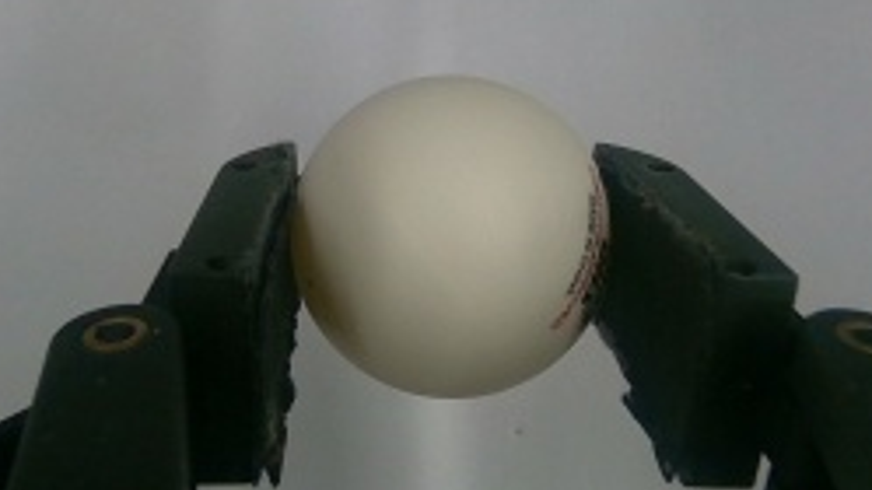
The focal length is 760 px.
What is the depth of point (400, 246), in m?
0.071
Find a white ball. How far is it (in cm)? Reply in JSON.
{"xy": [446, 225], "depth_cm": 7.1}
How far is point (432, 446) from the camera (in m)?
0.176
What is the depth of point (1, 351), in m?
0.183
